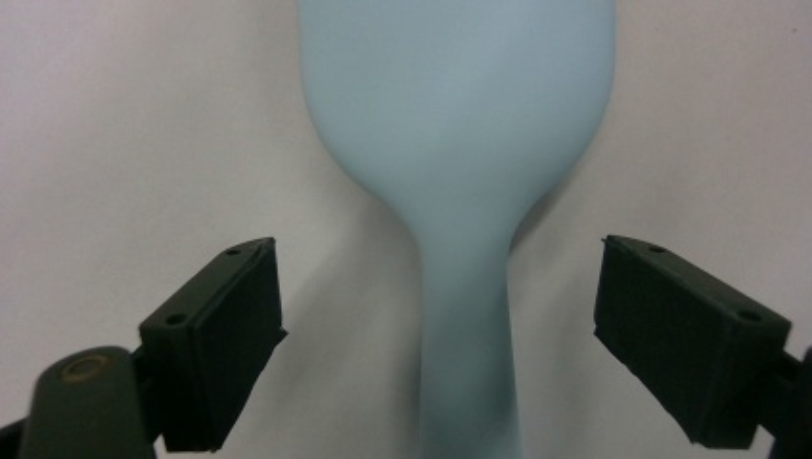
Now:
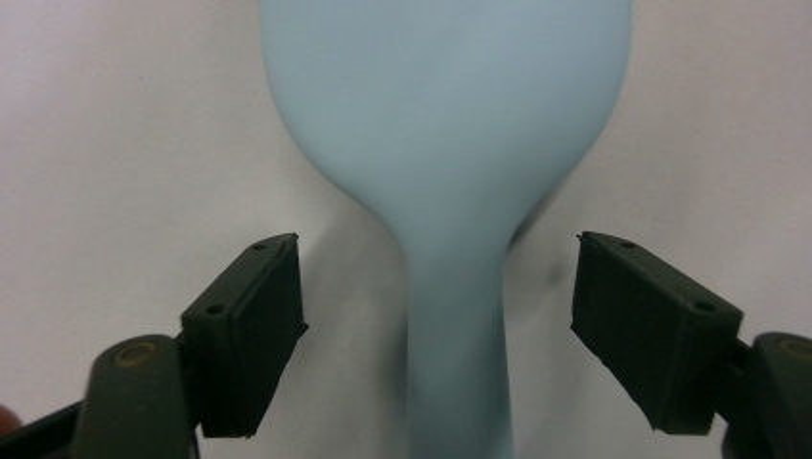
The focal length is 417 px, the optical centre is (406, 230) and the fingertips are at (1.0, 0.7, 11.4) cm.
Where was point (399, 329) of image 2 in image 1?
[413, 333]
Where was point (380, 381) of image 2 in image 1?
[393, 382]
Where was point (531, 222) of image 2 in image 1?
[534, 224]
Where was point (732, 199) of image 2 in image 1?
[723, 206]
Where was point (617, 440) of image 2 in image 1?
[628, 437]
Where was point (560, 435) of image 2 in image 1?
[569, 430]
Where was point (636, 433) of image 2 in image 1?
[653, 432]
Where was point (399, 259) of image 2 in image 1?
[413, 260]
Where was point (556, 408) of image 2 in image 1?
[565, 403]
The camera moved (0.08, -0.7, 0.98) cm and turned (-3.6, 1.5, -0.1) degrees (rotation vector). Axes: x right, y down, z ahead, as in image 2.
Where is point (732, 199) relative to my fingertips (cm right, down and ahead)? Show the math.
Match in image 1: (723, 206)
Lens distortion: small
With the camera's turn undone = (723, 206) rotated by (3.6, -1.5, 0.1) degrees = (708, 181)
Disparity in x = 708 - 732 = -24 px
Pixels from centre = 708 - 406 = 302 px
Depth = (focal length * move right - pixels from centre * move ahead) / disparity = (417 * 0.08 - 302 * 0.98) / (-24) = (33.36 - 295.96) / (-24) = -262.6 / (-24) = 10.9 cm
Right of the camera = (x - centre x) * depth / focal length = (732 - 406) * 10.9 / 417 = 8.5 cm
Down from the camera = (y - centre y) * depth / focal length = (199 - 230) * 10.9 / 417 = -0.8 cm
From the fingertips = (right, down, depth) - fingertips = (8.5, -0.8, 10.9) - (1.0, 0.7, 11.4) = (7.5, -1.5, -0.5) cm
If I closed now, would that point be between the fingertips? no
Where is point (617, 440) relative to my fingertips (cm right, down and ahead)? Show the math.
Match in image 1: (628, 437)
Lens distortion: small
With the camera's turn undone = (628, 437) rotated by (3.6, -1.5, 0.1) degrees = (608, 403)
Disparity in y = 403 - 440 = -37 px
Pixels from centre = 403 - 230 = 173 px
Depth = (focal length * move down - pixels from centre * move ahead) / disparity = (417 * (-0.7) - 173 * 0.98) / (-37) = (-291.9 - 169.54) / (-37) = -461.44 / (-37) = 12.5 cm
Right of the camera = (x - centre x) * depth / focal length = (617 - 406) * 12.5 / 417 = 6.3 cm
Down from the camera = (y - centre y) * depth / focal length = (440 - 230) * 12.5 / 417 = 6.3 cm
From the fingertips = (right, down, depth) - fingertips = (6.3, 6.3, 12.5) - (1.0, 0.7, 11.4) = (5.3, 5.6, 1.1) cm
If I closed now, would that point be between the fingertips? no
